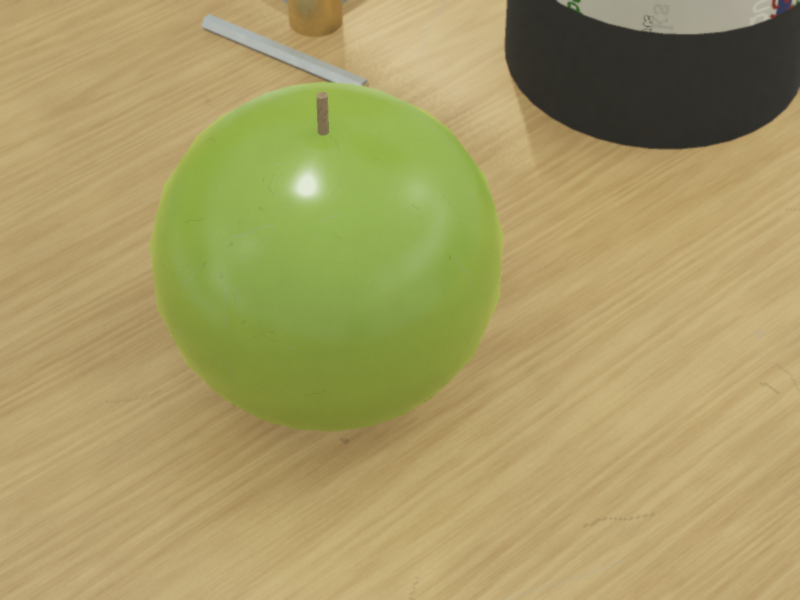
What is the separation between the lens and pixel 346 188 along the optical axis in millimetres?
398

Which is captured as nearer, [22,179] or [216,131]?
[216,131]

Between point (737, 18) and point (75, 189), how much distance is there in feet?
0.600

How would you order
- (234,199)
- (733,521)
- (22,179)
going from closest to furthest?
(234,199)
(733,521)
(22,179)

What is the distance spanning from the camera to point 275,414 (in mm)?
418

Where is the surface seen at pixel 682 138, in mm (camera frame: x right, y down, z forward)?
(78, -45, 517)

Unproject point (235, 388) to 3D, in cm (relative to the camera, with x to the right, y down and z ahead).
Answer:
(-3.7, 2.0, 41.5)

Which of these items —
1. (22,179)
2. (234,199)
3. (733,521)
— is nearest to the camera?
(234,199)

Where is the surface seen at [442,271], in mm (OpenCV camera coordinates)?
(9, -6, 403)

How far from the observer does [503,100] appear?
534 millimetres

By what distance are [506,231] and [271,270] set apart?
0.378 feet

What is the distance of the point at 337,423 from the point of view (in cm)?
41.9

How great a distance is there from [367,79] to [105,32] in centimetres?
8.1

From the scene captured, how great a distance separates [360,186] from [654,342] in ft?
0.346

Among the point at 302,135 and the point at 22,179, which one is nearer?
the point at 302,135

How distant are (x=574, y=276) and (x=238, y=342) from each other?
115 millimetres

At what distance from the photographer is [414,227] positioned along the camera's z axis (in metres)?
0.400

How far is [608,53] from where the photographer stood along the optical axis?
1.643 feet

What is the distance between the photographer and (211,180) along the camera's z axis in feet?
1.333

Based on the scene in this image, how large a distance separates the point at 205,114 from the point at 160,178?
0.096ft

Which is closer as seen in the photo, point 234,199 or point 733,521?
point 234,199

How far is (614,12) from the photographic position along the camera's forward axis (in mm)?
491

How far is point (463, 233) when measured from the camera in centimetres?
40.8
